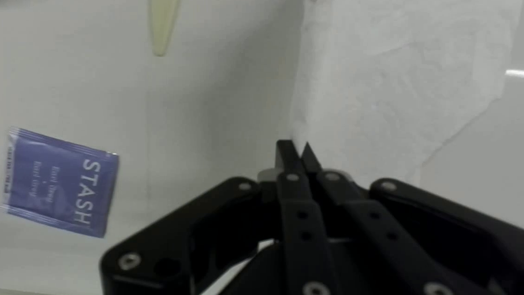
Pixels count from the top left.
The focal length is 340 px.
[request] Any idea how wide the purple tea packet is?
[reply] I'd put it at 8.1 cm.
